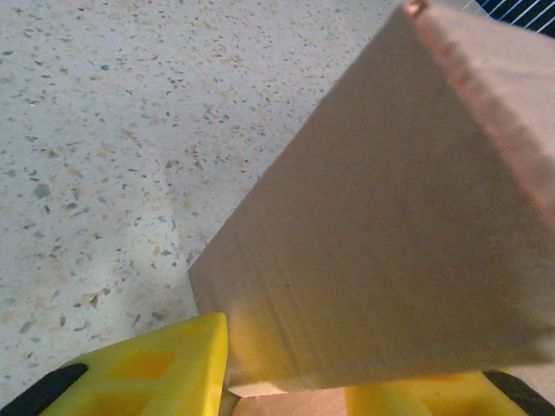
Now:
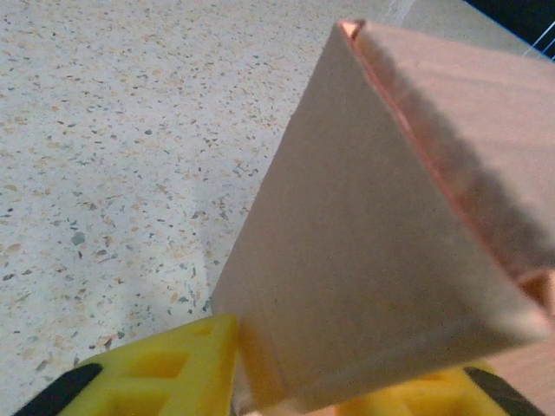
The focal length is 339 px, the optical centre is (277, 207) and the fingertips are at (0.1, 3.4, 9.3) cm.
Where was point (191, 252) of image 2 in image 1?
[168, 204]
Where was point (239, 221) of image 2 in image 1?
[214, 171]
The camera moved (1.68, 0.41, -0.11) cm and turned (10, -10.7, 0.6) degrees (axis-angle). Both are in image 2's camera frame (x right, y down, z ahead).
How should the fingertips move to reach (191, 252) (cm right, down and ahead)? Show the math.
Match in image 1: (168, 204)
Lens distortion: small
Corrected for the turn = (168, 204) rotated by (-10, 10.7, -0.6) degrees = (234, 264)
Disparity in x = 234 - 191 = 43 px
Pixels from centre = 234 - 277 = -43 px
Depth = (focal length * move right - pixels from centre * move ahead) / disparity = (339 * 1.68 - (-43) * (-0.11)) / 43 = (569.52 - 4.73) / 43 = 564.79 / 43 = 13.1 cm
Right of the camera = (x - centre x) * depth / focal length = (191 - 277) * 13.1 / 339 = -3.3 cm
Down from the camera = (y - centre y) * depth / focal length = (252 - 207) * 13.1 / 339 = 1.7 cm
From the fingertips = (right, down, depth) - fingertips = (-3.3, 1.7, 13.1) - (0.1, 3.4, 9.3) = (-3.4, -1.7, 3.8) cm
Between the fingers? no
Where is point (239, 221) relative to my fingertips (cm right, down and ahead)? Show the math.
Match in image 1: (214, 171)
Lens distortion: small
Corrected for the turn = (214, 171) rotated by (-10, 10.7, -0.6) degrees = (278, 231)
Disparity in x = 278 - 239 = 39 px
Pixels from centre = 278 - 277 = 1 px
Depth = (focal length * move right - pixels from centre * move ahead) / disparity = (339 * 1.68 - 1 * (-0.11)) / 39 = (569.52 - (-0.11)) / 39 = 569.63 / 39 = 14.6 cm
Right of the camera = (x - centre x) * depth / focal length = (239 - 277) * 14.6 / 339 = -1.6 cm
Down from the camera = (y - centre y) * depth / focal length = (221 - 207) * 14.6 / 339 = 0.6 cm
From the fingertips = (right, down, depth) - fingertips = (-1.6, 0.6, 14.6) - (0.1, 3.4, 9.3) = (-1.7, -2.8, 5.3) cm
Between the fingers? no
